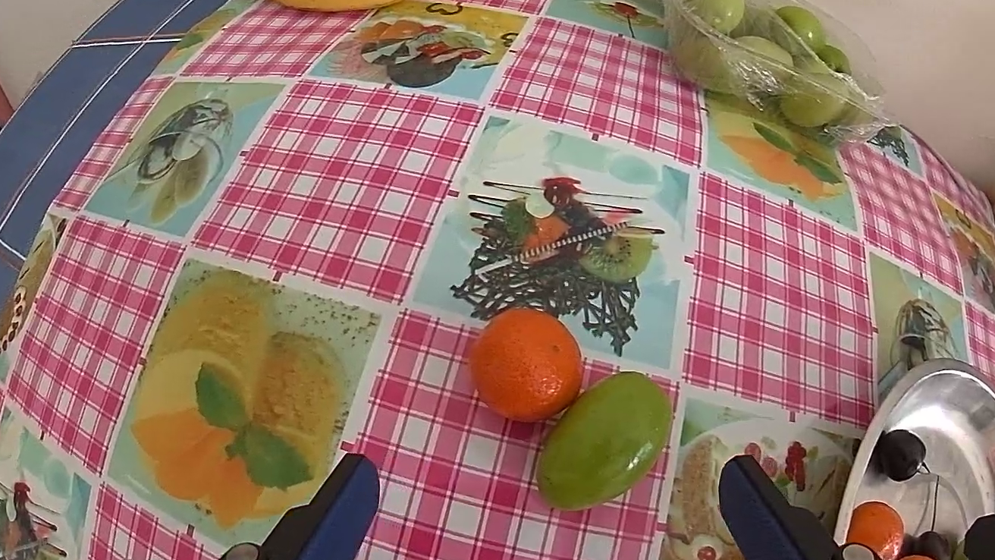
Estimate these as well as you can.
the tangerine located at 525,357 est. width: 38mm
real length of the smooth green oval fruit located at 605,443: 55mm
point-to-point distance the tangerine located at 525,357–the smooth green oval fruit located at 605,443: 39mm
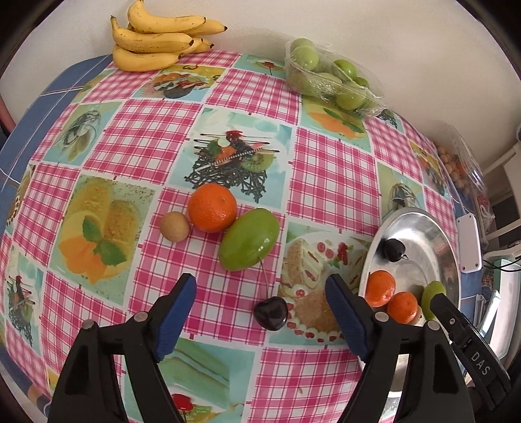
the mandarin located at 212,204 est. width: 39mm
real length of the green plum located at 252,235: 56mm
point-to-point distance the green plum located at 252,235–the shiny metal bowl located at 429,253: 265mm
